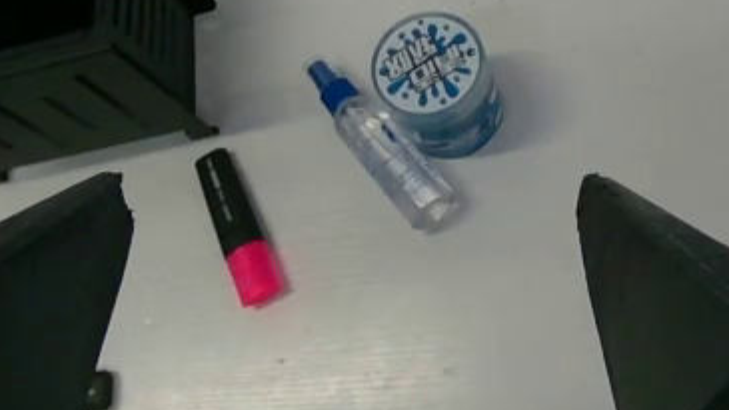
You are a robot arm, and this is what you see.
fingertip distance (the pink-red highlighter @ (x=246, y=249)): 34.0 cm
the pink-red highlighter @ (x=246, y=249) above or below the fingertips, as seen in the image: below
